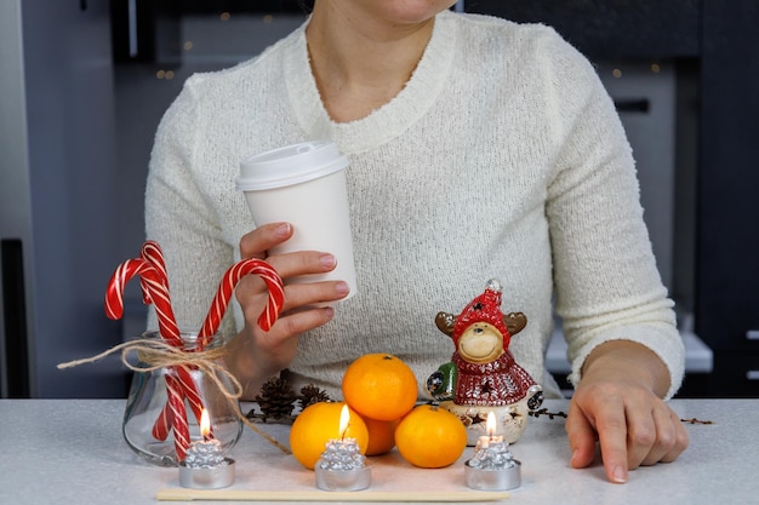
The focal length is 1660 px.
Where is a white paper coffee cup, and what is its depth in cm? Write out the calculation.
Location: (303, 201)
Opposite edges: (272, 150), (355, 292)
Size in the image = √((355 - 272)² + (292 - 150)²) = 164 px
Real size ≈ 12.2 cm
Depth = focal length × real size / size in the image = 1660 × 12.2 / 164 = 123.5 cm
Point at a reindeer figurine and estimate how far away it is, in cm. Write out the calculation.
Location: (485, 369)
Opposite edges: (474, 298), (494, 434)
Size in the image = √((494 - 474)² + (434 - 298)²) = 137 px
Real size ≈ 10.1 cm
Depth = focal length × real size / size in the image = 1660 × 10.1 / 137 = 122.4 cm
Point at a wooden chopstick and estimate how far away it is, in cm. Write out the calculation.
Location: (320, 495)
Opposite edges: (158, 495), (507, 495)
Size in the image = 507 - 158 = 349 px
Real size ≈ 23.7 cm
Depth = focal length × real size / size in the image = 1660 × 23.7 / 349 = 112.7 cm
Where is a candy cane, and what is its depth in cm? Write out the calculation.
Location: (166, 332)
Opposite edges: (130, 259), (188, 446)
Size in the image = √((188 - 130)² + (446 - 259)²) = 196 px
Real size ≈ 13.9 cm
Depth = focal length × real size / size in the image = 1660 × 13.9 / 196 = 117.7 cm
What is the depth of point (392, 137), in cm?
150.4
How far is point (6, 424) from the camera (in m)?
1.330
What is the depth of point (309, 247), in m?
1.254
